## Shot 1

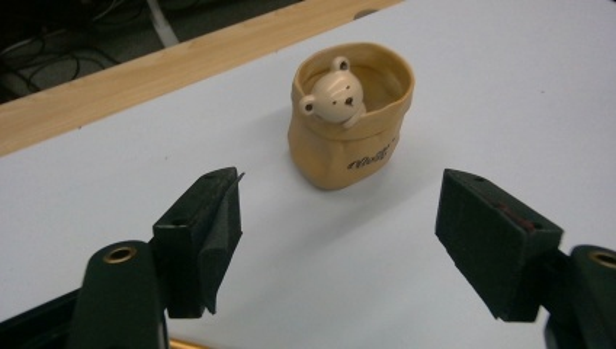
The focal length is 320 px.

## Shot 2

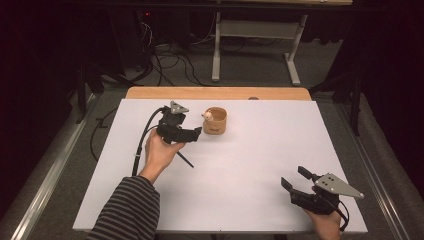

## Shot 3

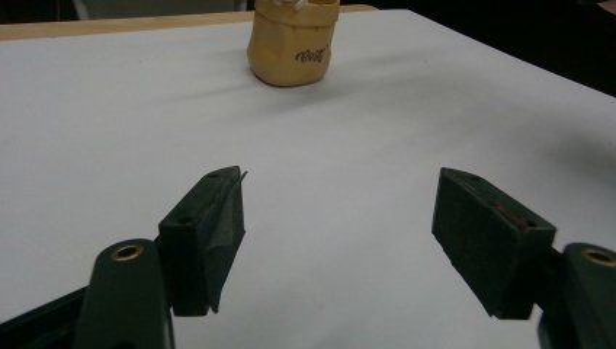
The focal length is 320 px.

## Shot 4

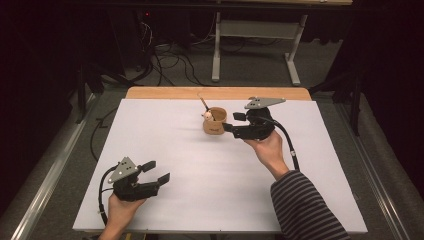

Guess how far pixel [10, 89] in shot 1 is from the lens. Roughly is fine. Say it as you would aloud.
one thousand three hundred millimetres
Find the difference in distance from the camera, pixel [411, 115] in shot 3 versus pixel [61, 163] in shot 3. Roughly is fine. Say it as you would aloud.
one hundred twenty-one millimetres
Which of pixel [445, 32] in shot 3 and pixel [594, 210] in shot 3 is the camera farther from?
pixel [445, 32] in shot 3
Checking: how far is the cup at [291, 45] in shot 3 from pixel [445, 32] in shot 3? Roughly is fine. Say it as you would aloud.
four hundred one millimetres
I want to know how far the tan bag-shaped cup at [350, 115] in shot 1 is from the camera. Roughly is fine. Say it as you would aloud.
one hundred seventy-four millimetres
